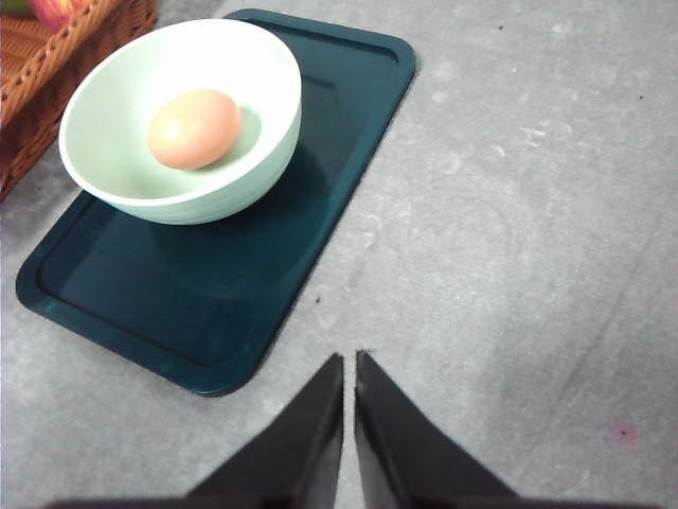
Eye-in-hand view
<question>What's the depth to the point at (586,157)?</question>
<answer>28.6 cm</answer>
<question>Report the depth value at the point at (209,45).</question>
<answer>29.6 cm</answer>
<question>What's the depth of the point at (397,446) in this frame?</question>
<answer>8.0 cm</answer>
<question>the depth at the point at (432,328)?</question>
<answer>25.0 cm</answer>
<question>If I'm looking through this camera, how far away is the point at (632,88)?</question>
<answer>30.6 cm</answer>
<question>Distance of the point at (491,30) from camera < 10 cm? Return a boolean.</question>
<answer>false</answer>
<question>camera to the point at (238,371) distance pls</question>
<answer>24.4 cm</answer>
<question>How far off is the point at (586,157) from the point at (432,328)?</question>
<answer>14.2 cm</answer>
